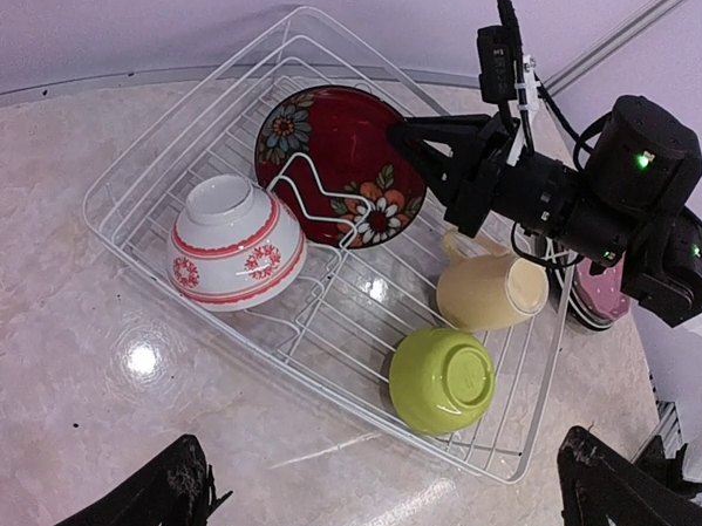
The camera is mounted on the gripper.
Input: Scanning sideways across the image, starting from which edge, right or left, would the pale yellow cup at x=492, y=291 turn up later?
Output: Left.
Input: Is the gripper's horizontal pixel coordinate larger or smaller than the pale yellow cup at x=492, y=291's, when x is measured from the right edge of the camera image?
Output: Larger.
